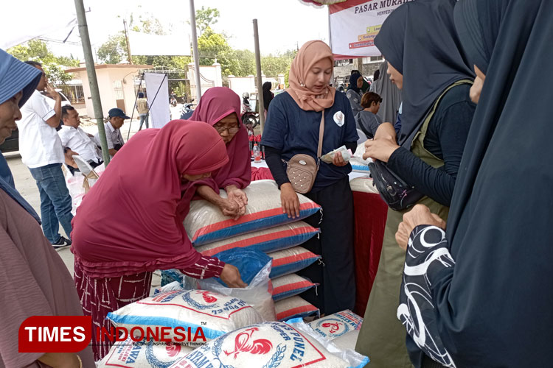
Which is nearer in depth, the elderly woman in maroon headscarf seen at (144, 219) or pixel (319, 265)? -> The elderly woman in maroon headscarf seen at (144, 219).
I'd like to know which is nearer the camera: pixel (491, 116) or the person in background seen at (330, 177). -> Pixel (491, 116).
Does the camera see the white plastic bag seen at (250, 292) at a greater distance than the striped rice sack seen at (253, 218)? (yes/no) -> No.
